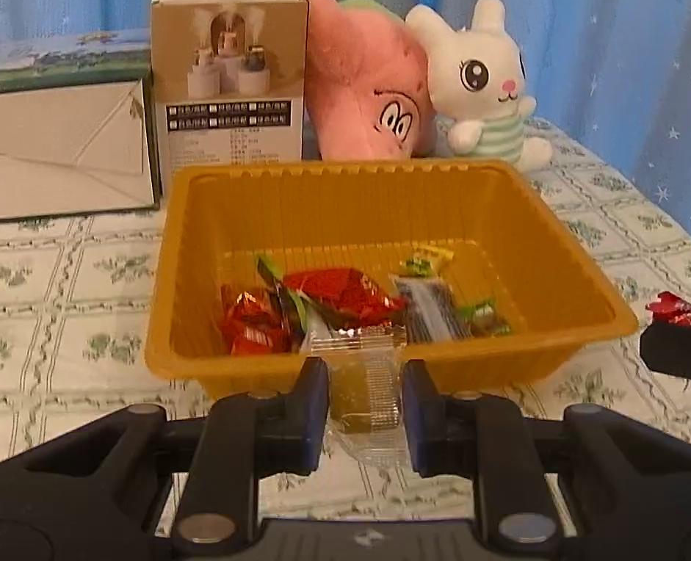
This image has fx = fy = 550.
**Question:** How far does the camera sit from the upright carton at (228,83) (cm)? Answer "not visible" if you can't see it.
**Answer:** 44.1 centimetres

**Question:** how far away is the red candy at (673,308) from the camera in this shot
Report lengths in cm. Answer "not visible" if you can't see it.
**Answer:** 18.4 centimetres

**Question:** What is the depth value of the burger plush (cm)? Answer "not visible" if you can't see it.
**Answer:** not visible

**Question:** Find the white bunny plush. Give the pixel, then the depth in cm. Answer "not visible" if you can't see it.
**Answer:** (485,83), 46.8 centimetres

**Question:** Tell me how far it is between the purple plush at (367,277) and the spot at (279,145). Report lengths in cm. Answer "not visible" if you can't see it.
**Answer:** not visible

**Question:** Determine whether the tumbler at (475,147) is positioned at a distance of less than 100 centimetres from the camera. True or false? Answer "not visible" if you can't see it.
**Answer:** not visible

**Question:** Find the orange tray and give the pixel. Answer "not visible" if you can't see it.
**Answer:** (573,281)

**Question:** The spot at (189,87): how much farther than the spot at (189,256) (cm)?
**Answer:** 9.5 centimetres

